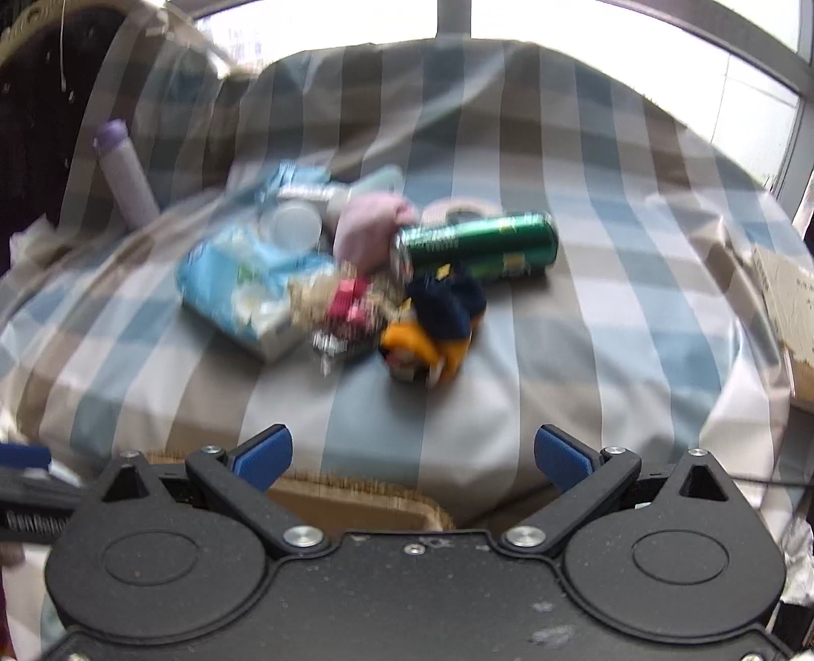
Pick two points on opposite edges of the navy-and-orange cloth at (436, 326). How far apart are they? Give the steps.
True span ≈ 4.7 cm
Edges: (403, 311), (470, 342)
Apparent span = sqrt((470 - 403)^2 + (342 - 311)^2) = 74 px
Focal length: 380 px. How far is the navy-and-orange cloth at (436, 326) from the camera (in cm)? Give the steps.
Depth = focal length * true span / apparent span = 380 * 4.7 / 74 = 24.1 cm
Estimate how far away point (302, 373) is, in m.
0.264
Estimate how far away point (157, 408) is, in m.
0.245
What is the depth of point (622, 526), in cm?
5.8
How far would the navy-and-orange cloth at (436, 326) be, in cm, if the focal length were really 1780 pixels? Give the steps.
Depth = focal length * true span / apparent span = 1780 * 4.7 / 74 = 113.1 cm
